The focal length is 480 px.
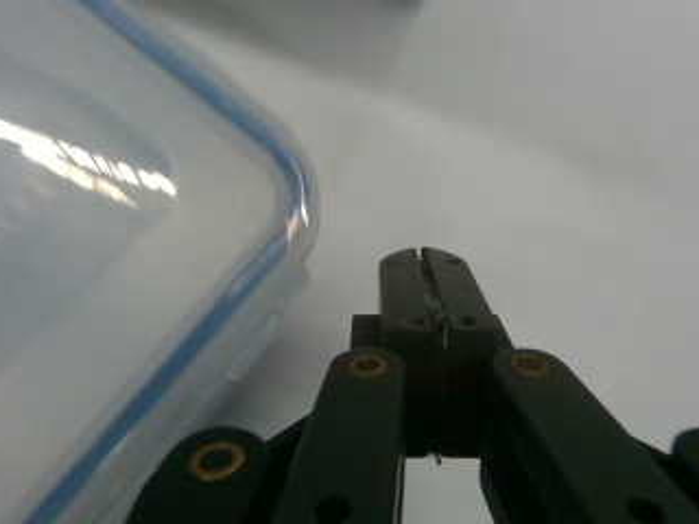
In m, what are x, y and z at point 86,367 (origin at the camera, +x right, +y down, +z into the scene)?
(-0.090, 0.036, 0.167)

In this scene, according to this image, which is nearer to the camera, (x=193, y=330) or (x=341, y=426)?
(x=341, y=426)

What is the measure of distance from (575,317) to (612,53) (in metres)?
0.12

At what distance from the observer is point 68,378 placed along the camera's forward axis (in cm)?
16.6

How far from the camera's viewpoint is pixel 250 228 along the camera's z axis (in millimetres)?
180

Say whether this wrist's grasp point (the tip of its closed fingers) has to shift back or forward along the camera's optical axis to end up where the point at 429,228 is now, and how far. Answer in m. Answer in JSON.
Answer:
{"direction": "forward", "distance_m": 0.071}

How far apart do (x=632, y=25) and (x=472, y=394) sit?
0.21m

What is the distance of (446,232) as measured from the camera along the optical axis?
0.18m

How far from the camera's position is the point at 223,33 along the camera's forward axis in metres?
0.20

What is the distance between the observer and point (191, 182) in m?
0.18

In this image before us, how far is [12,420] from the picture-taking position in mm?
163

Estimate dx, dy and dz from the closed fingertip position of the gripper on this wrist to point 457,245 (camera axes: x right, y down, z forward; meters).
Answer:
(0.026, -0.013, 0.070)

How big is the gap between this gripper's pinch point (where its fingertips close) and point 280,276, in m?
0.08

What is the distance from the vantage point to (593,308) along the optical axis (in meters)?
0.18

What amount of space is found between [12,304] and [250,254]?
0.08 meters

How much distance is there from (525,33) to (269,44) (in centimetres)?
10.9

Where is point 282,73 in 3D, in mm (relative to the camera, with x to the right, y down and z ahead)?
(-26, -76, 193)

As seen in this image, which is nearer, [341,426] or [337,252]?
[341,426]

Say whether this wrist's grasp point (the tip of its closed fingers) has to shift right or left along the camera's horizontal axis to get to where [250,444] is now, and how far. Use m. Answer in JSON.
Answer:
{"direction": "left", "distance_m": 0.028}

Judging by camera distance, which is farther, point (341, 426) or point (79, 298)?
point (79, 298)

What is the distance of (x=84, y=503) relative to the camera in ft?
0.50

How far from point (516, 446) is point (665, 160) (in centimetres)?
18.5

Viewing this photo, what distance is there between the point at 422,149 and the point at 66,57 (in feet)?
0.47

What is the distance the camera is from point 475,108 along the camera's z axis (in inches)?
7.62

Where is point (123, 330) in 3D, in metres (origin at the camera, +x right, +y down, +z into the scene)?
(-0.078, 0.024, 0.170)
